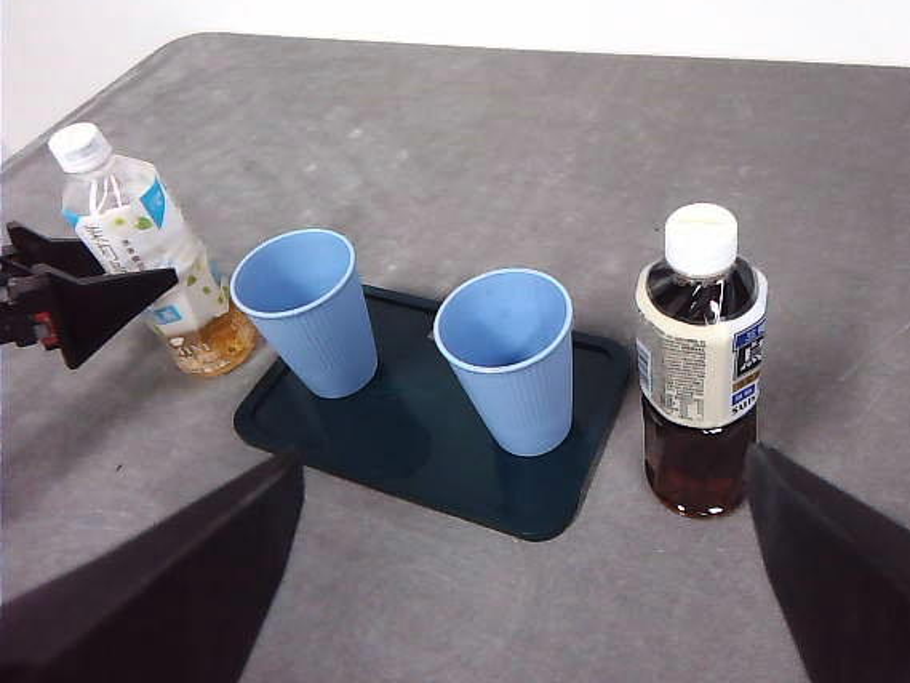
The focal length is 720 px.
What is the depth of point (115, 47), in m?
1.049
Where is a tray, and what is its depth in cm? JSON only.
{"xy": [410, 439], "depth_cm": 49.5}
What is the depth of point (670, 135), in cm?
69.4
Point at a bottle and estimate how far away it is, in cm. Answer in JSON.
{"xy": [119, 207], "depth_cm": 44.5}
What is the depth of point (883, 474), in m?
0.434
